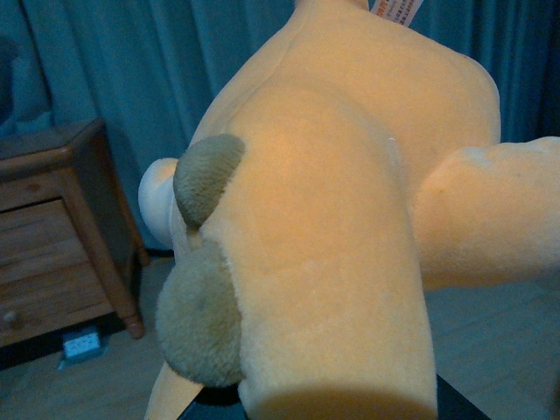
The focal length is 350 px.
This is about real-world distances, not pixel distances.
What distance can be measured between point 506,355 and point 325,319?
0.871 meters

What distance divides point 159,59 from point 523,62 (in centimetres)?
119.4

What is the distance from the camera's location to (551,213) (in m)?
0.094

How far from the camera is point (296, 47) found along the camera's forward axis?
0.116 m

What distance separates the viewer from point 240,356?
0.070 m

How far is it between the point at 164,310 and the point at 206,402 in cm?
2.5

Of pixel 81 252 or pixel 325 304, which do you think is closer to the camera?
pixel 325 304

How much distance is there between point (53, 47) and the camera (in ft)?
2.996

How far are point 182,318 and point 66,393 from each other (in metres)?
0.990

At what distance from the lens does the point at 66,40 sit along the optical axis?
0.915 m

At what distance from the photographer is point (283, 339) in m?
0.067

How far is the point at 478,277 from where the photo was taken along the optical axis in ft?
0.339

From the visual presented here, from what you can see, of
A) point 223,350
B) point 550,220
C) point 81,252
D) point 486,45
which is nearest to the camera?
point 223,350

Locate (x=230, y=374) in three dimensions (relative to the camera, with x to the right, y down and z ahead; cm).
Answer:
(-1.0, 3.1, 6.8)

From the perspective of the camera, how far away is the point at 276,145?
0.069m

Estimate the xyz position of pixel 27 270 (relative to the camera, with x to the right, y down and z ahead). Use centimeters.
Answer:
(-57.7, 13.0, 78.8)

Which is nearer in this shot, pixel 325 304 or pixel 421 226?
pixel 325 304

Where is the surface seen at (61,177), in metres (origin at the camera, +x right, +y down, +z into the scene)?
(-0.467, -0.078, 0.738)

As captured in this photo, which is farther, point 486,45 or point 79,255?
point 486,45

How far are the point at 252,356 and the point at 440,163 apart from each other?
0.258ft

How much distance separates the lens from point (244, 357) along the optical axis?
0.070 m

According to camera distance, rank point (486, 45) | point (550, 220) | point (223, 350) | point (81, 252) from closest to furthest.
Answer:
point (223, 350) < point (550, 220) < point (81, 252) < point (486, 45)

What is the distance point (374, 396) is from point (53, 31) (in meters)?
1.151
